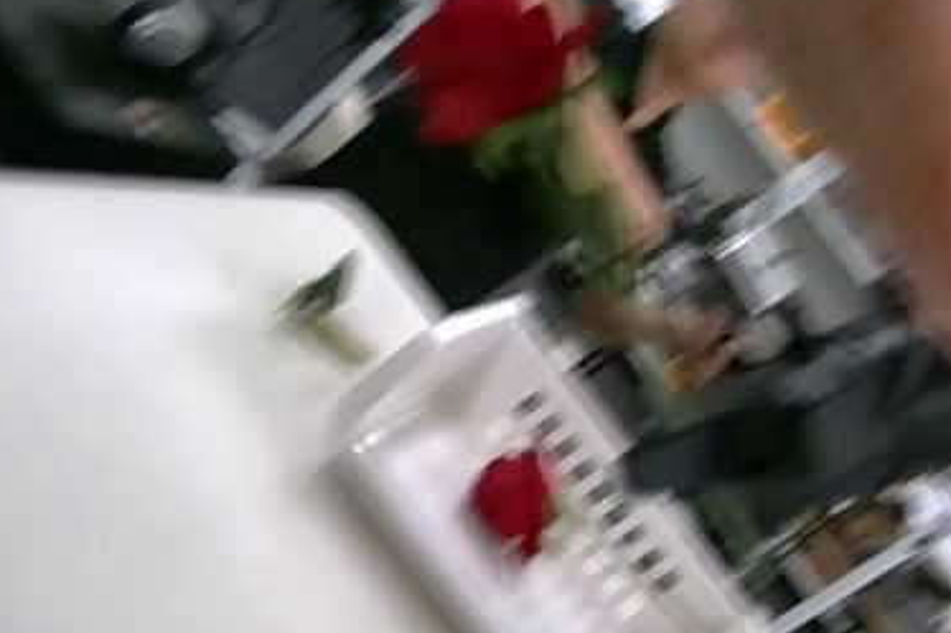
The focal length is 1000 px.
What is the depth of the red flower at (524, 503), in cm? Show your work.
Physical size ≈ 6.4 cm
Opposite edges: (486, 466), (546, 525)
Size in pixels = sqrt((546 - 486)^2 + (525 - 466)^2) = 84 px
Distance = focal length * physical size / size in pixels = 1000 * 6.4 / 84 = 76.2 cm
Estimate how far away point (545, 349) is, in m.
0.894
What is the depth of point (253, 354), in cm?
68.7
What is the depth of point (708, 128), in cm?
548.6
